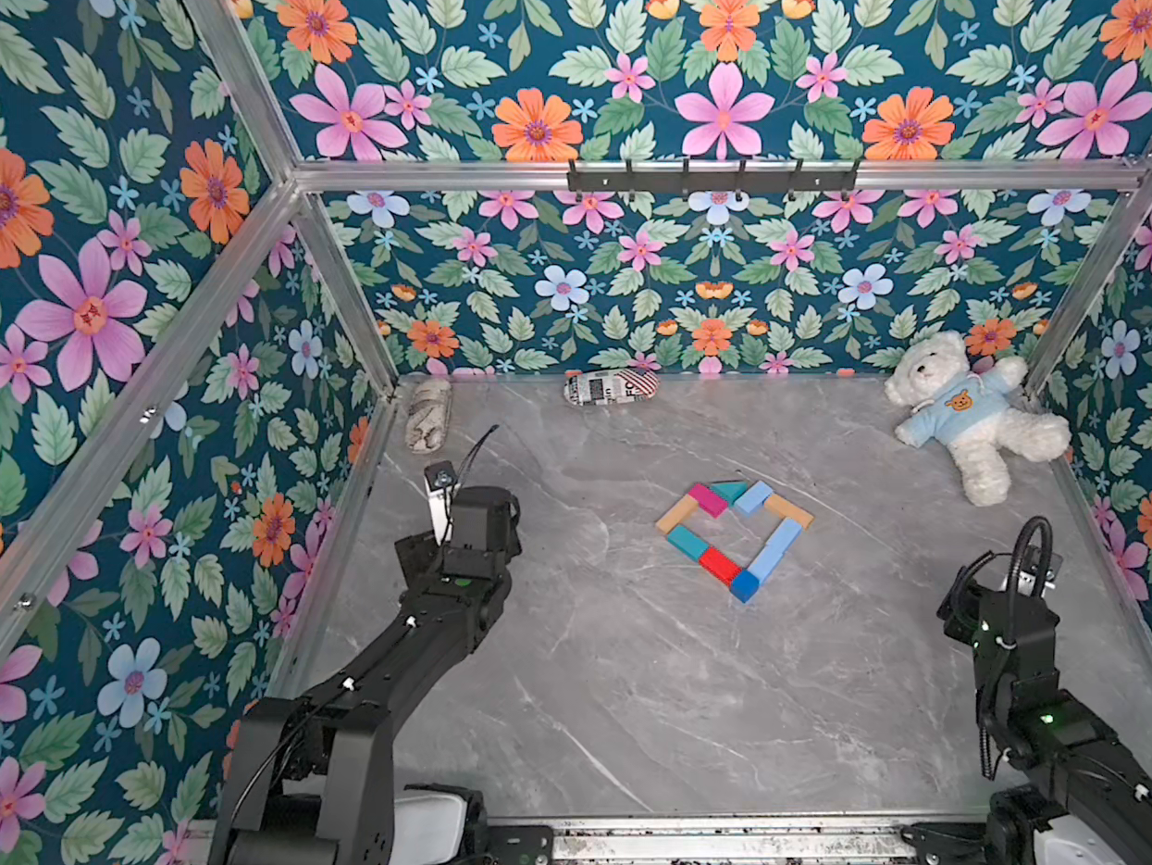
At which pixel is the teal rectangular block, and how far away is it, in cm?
(683, 537), 101.7 cm
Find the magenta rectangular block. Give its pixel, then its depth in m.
(709, 501), 1.050 m
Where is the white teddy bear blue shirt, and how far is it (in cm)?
(959, 403), 107.7 cm
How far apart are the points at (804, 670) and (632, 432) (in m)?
0.479
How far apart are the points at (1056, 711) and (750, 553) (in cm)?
45.5
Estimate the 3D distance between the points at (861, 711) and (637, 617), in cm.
31.8
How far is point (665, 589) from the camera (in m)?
0.969
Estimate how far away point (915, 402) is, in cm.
114.0
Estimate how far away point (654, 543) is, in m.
1.017
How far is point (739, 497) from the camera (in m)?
1.044
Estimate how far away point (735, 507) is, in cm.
104.2
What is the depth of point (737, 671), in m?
0.893
